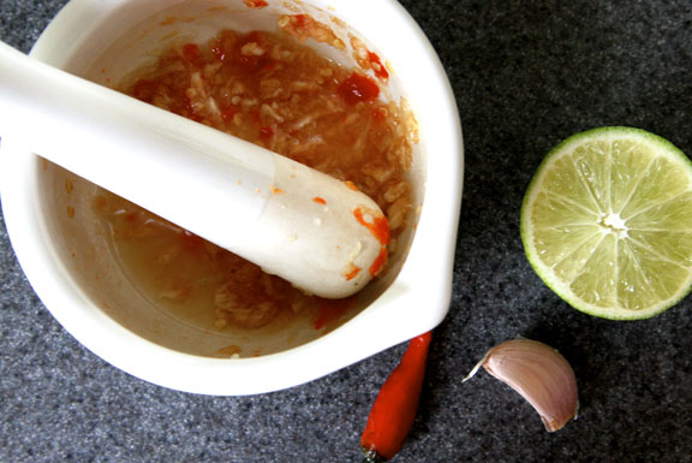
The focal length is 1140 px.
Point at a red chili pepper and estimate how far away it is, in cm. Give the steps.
Position in the image: (397, 404)
Edge pixels: (373, 462), (429, 331)
Apparent size = sqrt((429 - 373)^2 + (462 - 331)^2) = 142 px
Physical size: about 3.8 cm
Depth = focal length * physical size / apparent size = 1140 * 3.8 / 142 = 30.5 cm
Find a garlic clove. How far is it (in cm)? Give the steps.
Position in the image: (535, 378)
Edge pixels: (495, 346), (577, 410)
Apparent size = sqrt((577 - 495)^2 + (410 - 346)^2) = 104 px
Physical size: about 2.8 cm
Depth = focal length * physical size / apparent size = 1140 * 2.8 / 104 = 30.7 cm
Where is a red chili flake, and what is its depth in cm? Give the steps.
Position in the image: (358, 89)
Edge pixels: (339, 89), (379, 89)
Apparent size = 379 - 339 = 40 px
Physical size: about 1.0 cm
Depth = focal length * physical size / apparent size = 1140 * 1.0 / 40 = 28.5 cm
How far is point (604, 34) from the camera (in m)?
0.315
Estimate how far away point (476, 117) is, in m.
0.314
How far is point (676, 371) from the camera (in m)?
0.317
